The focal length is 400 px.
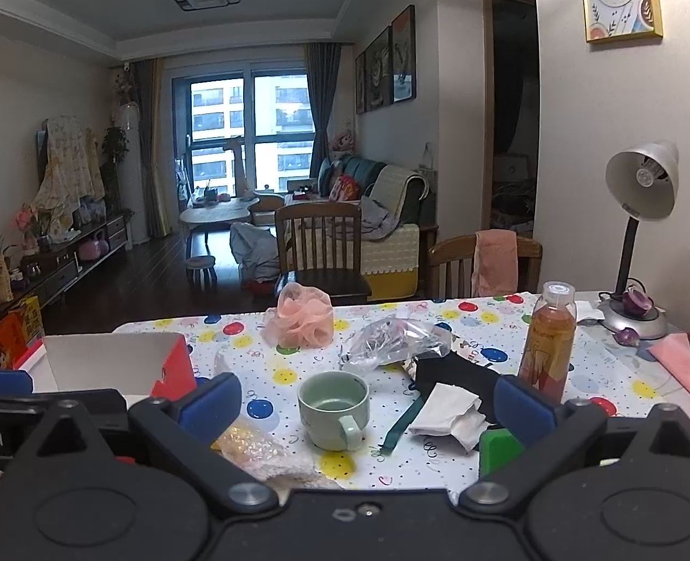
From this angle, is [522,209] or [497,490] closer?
[497,490]

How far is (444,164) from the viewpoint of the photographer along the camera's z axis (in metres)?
2.246

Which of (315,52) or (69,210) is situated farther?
(315,52)

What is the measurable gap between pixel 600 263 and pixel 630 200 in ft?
1.688

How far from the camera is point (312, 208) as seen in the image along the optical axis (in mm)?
2036

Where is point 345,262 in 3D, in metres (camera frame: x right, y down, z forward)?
(0.001, -0.097, 2.129)

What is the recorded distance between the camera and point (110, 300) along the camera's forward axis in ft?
9.405

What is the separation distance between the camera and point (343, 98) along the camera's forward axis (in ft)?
15.205

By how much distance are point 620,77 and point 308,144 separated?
4.509m

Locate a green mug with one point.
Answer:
(334, 407)

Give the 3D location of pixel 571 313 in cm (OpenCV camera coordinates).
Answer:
(28.3, 4.0, 44.9)

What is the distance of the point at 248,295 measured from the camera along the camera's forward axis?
2919 millimetres

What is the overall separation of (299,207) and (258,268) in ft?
2.892

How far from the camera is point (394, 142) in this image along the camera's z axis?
120.51 inches

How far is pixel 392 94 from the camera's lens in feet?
9.728

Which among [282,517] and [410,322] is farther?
[410,322]

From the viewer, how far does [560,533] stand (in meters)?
0.042

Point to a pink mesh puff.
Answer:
(302, 322)

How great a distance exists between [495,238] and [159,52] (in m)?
4.369
